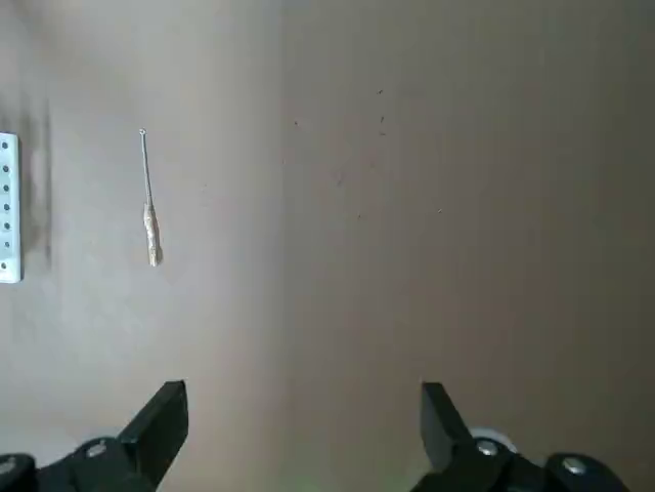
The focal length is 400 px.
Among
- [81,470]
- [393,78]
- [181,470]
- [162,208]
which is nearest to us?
[81,470]

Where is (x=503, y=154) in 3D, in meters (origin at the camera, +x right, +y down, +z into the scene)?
(0.238, -0.128, 0.540)

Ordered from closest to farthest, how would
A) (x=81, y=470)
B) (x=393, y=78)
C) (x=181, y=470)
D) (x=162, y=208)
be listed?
(x=81, y=470) → (x=393, y=78) → (x=162, y=208) → (x=181, y=470)

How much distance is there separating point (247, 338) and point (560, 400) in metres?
0.482

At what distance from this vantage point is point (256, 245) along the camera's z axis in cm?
57.6

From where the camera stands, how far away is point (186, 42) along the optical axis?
0.535 m

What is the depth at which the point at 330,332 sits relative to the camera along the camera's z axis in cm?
59.1

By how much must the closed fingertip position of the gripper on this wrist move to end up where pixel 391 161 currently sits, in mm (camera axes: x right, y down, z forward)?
(95, -174, 393)

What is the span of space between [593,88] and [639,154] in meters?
0.110

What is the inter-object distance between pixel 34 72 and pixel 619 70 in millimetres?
794

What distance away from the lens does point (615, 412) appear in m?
0.592

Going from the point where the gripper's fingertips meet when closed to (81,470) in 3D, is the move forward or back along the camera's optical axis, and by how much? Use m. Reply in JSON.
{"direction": "back", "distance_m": 0.068}

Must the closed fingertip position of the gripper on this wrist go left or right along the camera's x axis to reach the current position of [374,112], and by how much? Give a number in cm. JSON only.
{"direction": "right", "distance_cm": 7.0}

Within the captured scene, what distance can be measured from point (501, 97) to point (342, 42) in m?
0.226

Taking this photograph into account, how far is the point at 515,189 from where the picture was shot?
1.795 ft

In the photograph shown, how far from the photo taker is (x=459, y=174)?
547 mm

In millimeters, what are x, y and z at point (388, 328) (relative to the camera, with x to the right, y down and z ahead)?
(88, 119, 587)

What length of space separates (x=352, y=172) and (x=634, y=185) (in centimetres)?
38.6

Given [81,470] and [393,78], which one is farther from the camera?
[393,78]

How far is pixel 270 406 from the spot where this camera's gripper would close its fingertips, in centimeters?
50.4

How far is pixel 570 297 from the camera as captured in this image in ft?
1.862

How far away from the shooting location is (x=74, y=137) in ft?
1.845

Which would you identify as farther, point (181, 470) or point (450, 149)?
point (181, 470)

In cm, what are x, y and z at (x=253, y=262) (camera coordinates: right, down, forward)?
(-11.0, 2.2, 58.0)

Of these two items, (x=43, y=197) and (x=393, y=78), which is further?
(x=43, y=197)

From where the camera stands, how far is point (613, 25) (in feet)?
1.667

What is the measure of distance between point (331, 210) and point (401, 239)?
0.108 m
